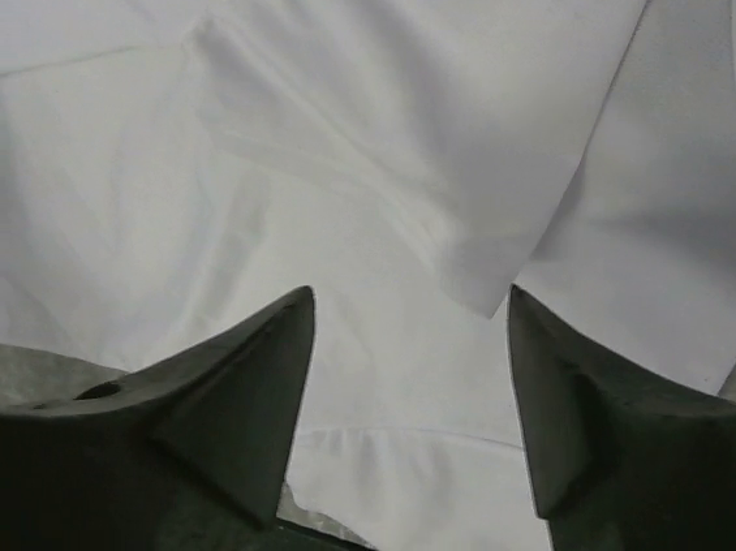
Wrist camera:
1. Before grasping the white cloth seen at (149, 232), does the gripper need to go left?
Yep
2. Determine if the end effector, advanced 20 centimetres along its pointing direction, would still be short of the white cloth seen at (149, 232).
Nope
